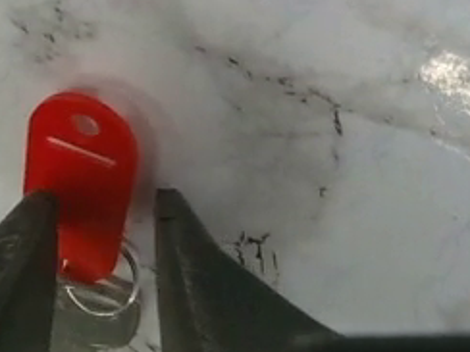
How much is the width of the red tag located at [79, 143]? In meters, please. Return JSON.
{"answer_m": 0.022}

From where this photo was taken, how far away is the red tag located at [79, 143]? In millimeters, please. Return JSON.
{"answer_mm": 144}

